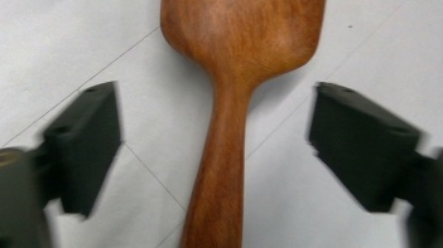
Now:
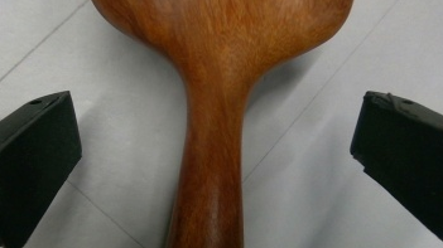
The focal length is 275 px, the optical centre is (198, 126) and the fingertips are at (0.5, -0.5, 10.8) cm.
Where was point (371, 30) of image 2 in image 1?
[340, 65]
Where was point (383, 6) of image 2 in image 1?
[348, 50]
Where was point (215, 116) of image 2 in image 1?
[230, 105]
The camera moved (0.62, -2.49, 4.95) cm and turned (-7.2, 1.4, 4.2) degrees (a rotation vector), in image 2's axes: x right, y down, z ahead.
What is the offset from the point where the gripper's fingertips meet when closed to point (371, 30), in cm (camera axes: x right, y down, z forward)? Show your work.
In image 1: (340, 65)
Lens distortion: small
Corrected for the turn = (340, 65) rotated by (7.2, -1.4, -4.2) degrees = (331, 18)
Parallax in x = 331 - 371 = -40 px
Pixels from centre = 331 - 198 = 133 px
Depth = (focal length · move right - pixels from centre · move ahead) / parallax = (275 · 0.62 - 133 · 4.95) / (-40) = (170.5 - 658.35) / (-40) = -487.85 / (-40) = 12.2 cm
Right of the camera = (x - centre x) · depth / focal length = (371 - 198) · 12.2 / 275 = 7.7 cm
Down from the camera = (y - centre y) · depth / focal length = (30 - 126) · 12.2 / 275 = -4.3 cm
Offset = (right, down, depth) - fingertips = (7.7, -4.3, 12.2) - (0.5, -0.5, 10.8) = (7.2, -3.8, 1.4) cm
If I closed now, would that point be between the fingertips? no
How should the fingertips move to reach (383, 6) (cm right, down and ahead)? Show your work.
In image 1: (348, 50)
Lens distortion: small
Corrected for the turn = (348, 50) rotated by (7.2, -1.4, -4.2) degrees = (339, 1)
Parallax in x = 339 - 383 = -44 px
Pixels from centre = 339 - 198 = 141 px
Depth = (focal length · move right - pixels from centre · move ahead) / parallax = (275 · 0.62 - 141 · 4.95) / (-44) = (170.5 - 697.95) / (-44) = -527.45 / (-44) = 12.0 cm
Right of the camera = (x - centre x) · depth / focal length = (383 - 198) · 12.0 / 275 = 8.1 cm
Down from the camera = (y - centre y) · depth / focal length = (6 - 126) · 12.0 / 275 = -5.2 cm
Offset = (right, down, depth) - fingertips = (8.1, -5.2, 12.0) - (0.5, -0.5, 10.8) = (7.6, -4.7, 1.2) cm
If I closed now, would that point be between the fingertips? no
